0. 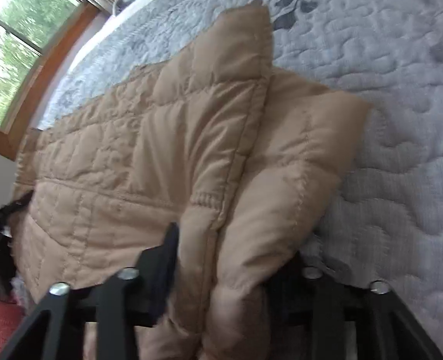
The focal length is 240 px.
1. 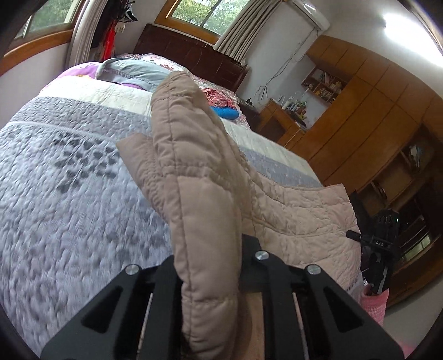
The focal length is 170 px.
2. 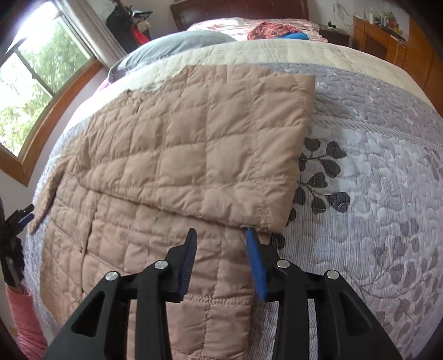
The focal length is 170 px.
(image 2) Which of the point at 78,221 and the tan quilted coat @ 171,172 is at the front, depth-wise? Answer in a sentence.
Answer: The tan quilted coat @ 171,172 is the nearer one.
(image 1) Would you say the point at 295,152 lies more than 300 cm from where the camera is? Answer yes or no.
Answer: no
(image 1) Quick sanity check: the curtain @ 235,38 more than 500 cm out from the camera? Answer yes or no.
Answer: no
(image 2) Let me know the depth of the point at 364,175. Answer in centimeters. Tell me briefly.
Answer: Roughly 13.9 cm from the viewpoint.
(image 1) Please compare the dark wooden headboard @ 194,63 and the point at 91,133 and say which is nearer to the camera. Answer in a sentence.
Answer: The point at 91,133 is nearer the lens.
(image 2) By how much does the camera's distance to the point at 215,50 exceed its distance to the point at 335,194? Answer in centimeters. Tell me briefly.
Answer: by 21.8 cm
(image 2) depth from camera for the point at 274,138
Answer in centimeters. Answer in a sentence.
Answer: It's roughly 14.2 cm from the lens.
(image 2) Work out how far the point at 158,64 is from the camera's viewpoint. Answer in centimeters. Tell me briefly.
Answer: Approximately 42.6 cm.
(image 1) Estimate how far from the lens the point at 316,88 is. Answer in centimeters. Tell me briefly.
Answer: 246.2 cm or so.
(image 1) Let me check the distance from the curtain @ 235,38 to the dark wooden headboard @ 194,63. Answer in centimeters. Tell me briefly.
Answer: Close to 75.9 cm.
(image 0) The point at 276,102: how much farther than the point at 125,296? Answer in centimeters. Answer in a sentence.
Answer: The point at 276,102 is 3.5 cm farther back.
